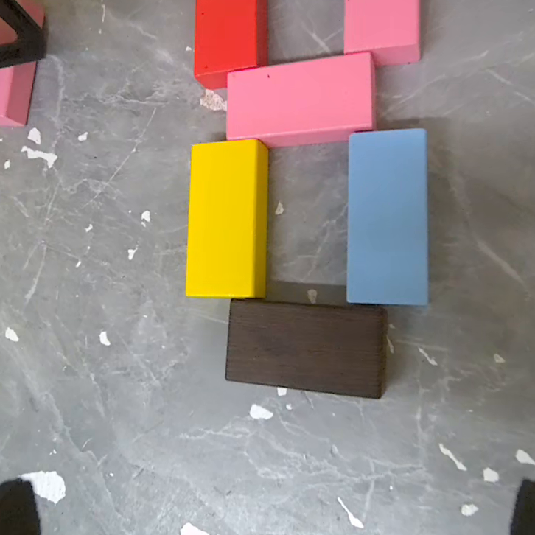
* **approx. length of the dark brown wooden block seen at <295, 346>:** 5.8cm.
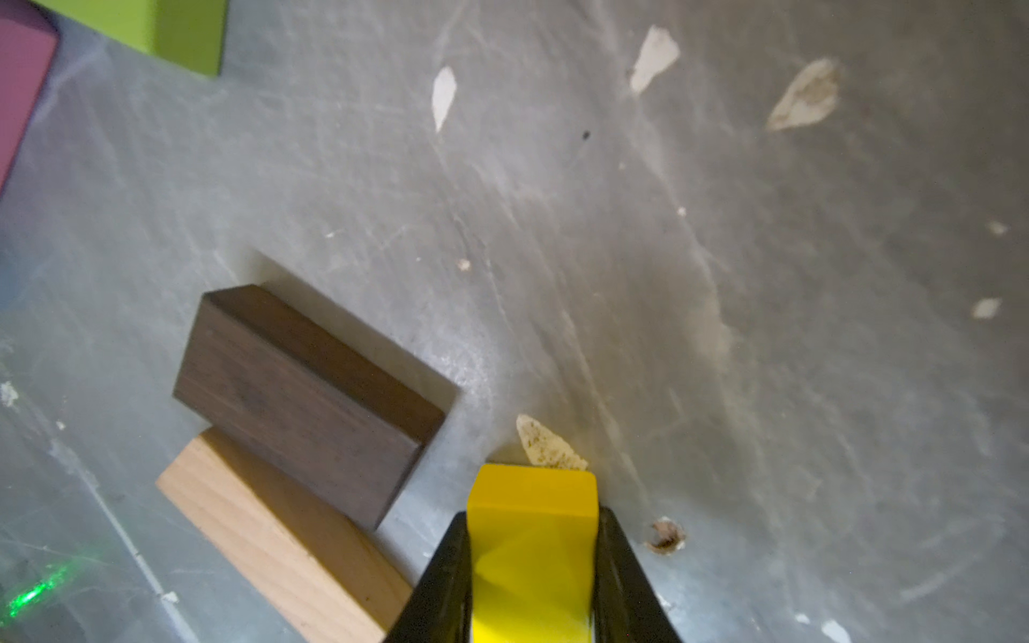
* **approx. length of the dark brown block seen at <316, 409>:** 5.7cm.
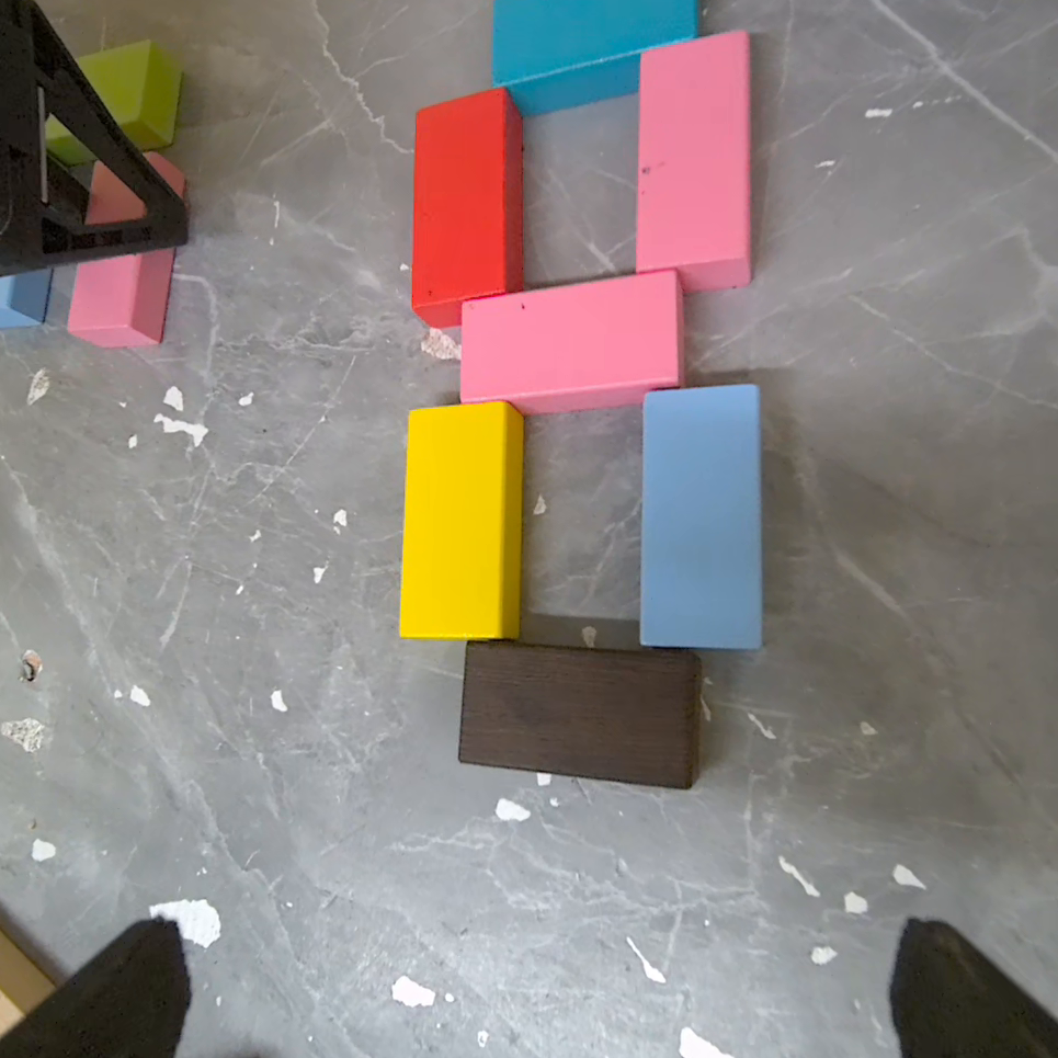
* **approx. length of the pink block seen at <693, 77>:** 6.3cm.
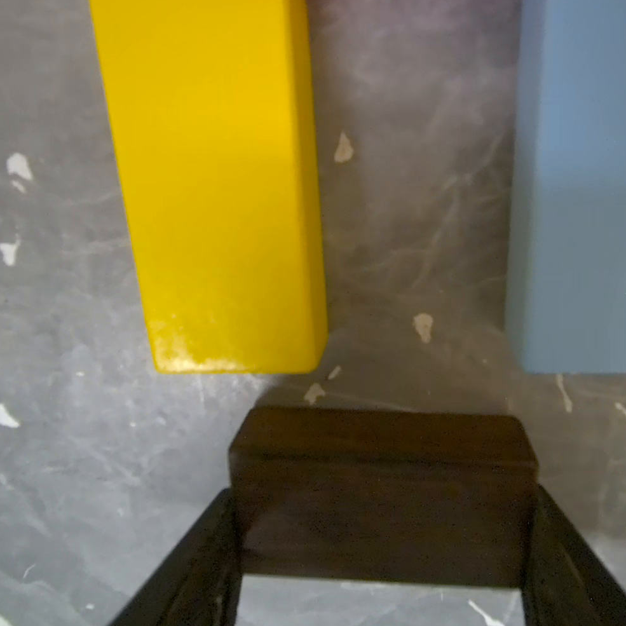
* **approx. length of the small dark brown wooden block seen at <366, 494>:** 5.7cm.
